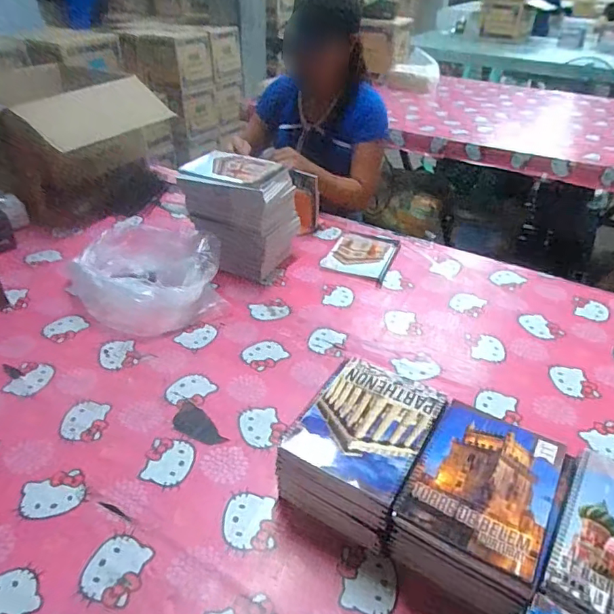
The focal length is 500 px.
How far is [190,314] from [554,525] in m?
0.725

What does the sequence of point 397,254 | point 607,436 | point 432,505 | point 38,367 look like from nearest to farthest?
point 432,505, point 607,436, point 38,367, point 397,254

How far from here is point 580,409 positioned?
851 millimetres

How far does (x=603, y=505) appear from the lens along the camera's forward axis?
0.565m

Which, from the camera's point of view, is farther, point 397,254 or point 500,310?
point 397,254

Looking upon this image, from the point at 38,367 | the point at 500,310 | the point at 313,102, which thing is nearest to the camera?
the point at 38,367

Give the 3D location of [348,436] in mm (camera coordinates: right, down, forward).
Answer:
(53, 164, 636)

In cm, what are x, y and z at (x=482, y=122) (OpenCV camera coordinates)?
(86.4, -90.6, 248.2)

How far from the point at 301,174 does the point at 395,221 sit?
1.248 metres

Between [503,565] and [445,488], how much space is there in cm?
9.7

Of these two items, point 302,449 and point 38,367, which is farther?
point 38,367

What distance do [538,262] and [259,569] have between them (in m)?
2.453

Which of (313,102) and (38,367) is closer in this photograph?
(38,367)

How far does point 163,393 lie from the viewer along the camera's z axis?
2.821ft

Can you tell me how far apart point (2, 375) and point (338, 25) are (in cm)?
117.4

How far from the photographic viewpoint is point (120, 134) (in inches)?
57.82

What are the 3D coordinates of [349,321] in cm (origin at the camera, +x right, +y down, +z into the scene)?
(8.8, 3.0, 103.7)

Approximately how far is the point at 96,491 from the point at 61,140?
976mm

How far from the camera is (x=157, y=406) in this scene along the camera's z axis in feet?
2.740

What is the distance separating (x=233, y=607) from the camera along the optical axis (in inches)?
22.84

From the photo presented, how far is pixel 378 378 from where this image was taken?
28.59 inches

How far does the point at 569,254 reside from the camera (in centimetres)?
263.2

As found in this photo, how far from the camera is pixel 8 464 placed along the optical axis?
2.407 ft
